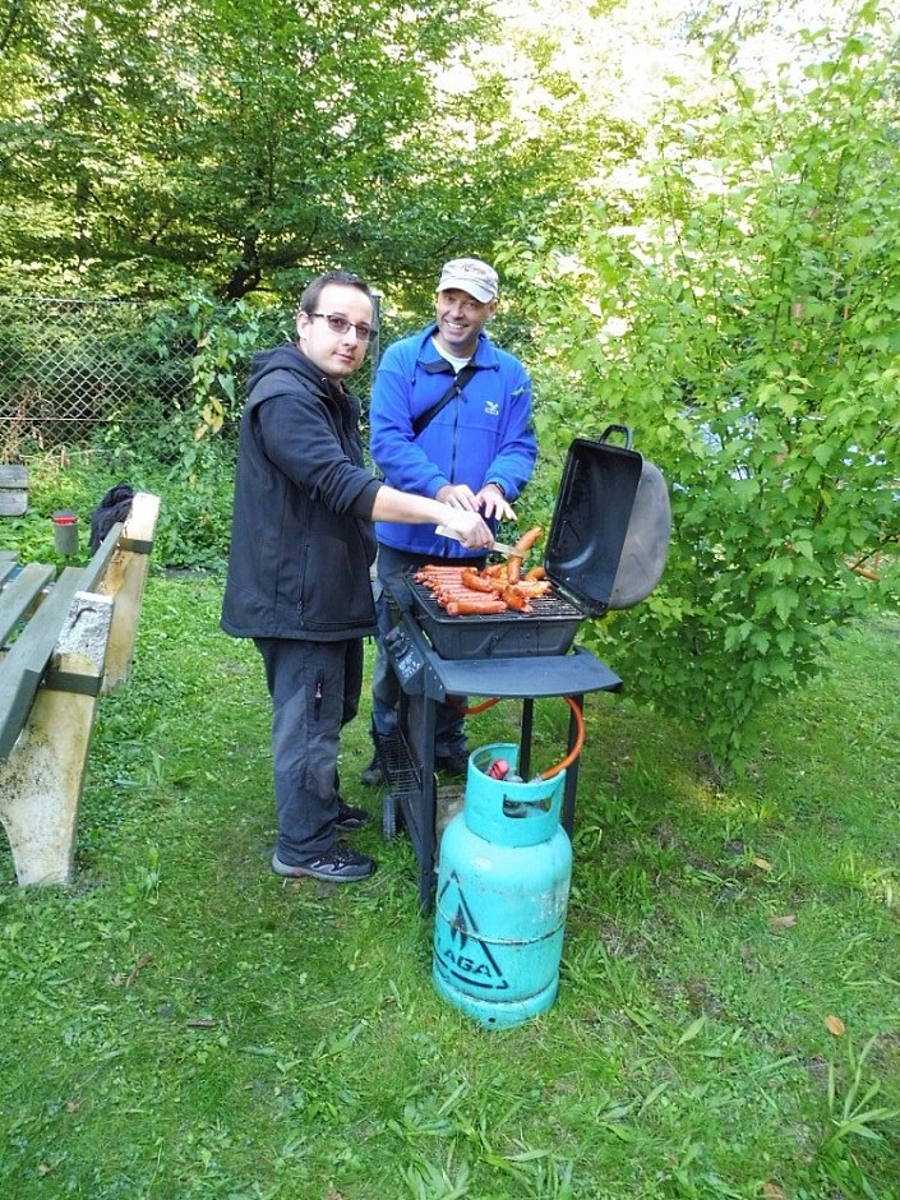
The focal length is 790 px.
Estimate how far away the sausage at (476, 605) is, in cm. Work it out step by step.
Opposite edges: (445, 608), (507, 605)
Physical size ≈ 18.5 cm
Apparent size = √((507 − 445)² + (608 − 605)²) = 62 px
Distance = focal length × physical size / apparent size = 790 × 18.5 / 62 = 235.7 cm
